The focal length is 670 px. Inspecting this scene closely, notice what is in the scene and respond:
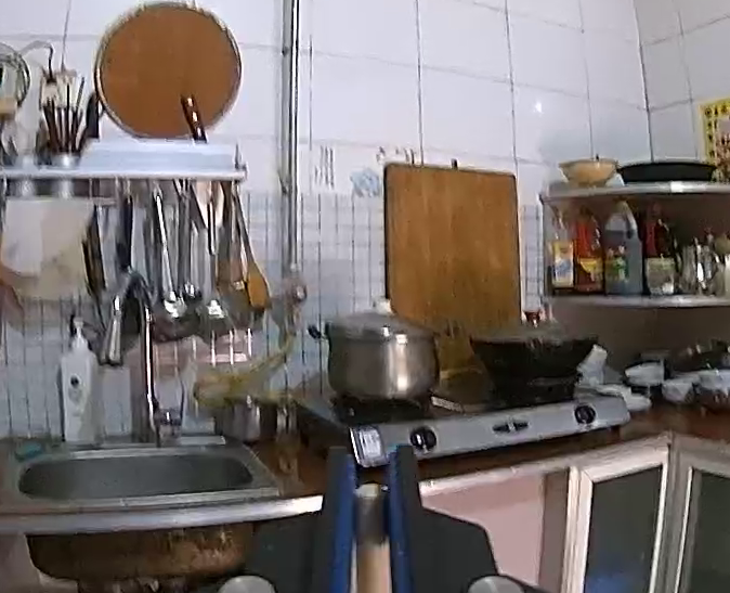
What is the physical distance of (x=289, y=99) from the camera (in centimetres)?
167.7

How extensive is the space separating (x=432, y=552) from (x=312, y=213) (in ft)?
5.39

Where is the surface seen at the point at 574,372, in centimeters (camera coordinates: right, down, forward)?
(50.3, 18.2, 154.4)

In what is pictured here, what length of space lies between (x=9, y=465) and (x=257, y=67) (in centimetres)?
113.6

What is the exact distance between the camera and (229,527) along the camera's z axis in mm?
1134

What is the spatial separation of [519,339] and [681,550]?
66.5 centimetres

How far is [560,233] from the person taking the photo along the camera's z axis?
1996 mm

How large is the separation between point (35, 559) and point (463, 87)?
1.66m

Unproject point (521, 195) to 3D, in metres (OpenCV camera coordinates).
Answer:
(0.477, -0.307, 1.985)

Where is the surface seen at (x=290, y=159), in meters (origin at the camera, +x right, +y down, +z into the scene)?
(-0.189, -0.348, 1.677)

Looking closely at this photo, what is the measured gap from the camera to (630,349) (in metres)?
2.08

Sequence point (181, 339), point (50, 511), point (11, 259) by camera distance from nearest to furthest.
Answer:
point (50, 511) → point (11, 259) → point (181, 339)

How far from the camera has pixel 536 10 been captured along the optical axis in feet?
6.64

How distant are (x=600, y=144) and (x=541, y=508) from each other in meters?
1.30

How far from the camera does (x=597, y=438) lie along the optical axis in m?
1.44

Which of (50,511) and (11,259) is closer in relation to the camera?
(50,511)

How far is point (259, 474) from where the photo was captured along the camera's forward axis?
124.4 cm

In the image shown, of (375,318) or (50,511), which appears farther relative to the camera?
(375,318)

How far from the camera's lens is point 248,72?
1644mm

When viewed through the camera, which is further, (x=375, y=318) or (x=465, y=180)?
(x=465, y=180)

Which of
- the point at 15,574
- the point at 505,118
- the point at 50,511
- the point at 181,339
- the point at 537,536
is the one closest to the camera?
the point at 50,511

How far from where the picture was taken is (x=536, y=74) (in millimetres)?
2017

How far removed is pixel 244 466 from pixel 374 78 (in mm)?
1101
